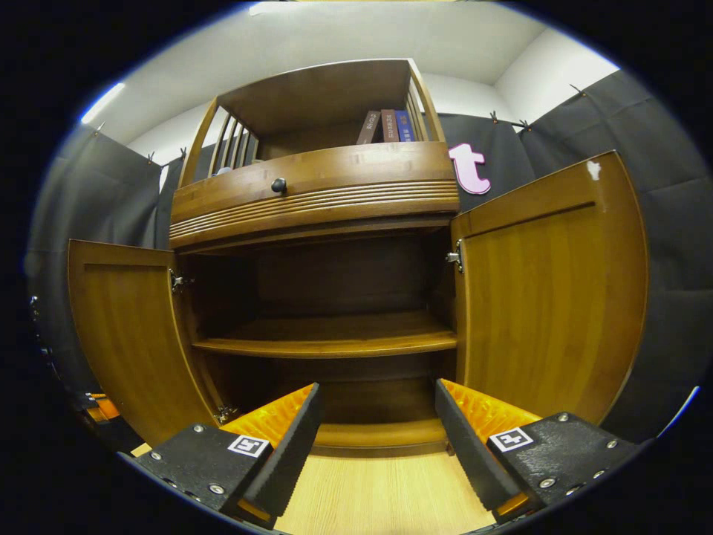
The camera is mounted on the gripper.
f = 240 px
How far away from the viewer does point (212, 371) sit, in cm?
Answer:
About 44.8 centimeters.
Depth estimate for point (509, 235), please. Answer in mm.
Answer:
Point (509, 235) sits about 212 millimeters away.
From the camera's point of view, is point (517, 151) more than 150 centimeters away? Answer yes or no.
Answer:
no
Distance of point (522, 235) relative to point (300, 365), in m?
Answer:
Somewhere around 0.864 meters.
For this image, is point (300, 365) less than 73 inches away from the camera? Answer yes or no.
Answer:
yes
